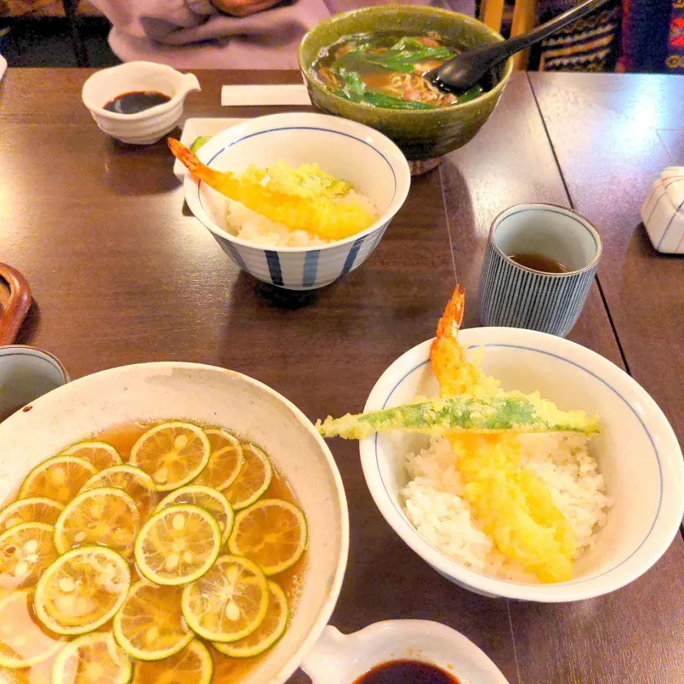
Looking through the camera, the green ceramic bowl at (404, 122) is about 20.7 inches away.
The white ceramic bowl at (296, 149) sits 21.5 inches from the camera.
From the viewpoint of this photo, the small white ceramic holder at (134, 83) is 24.8 inches away.
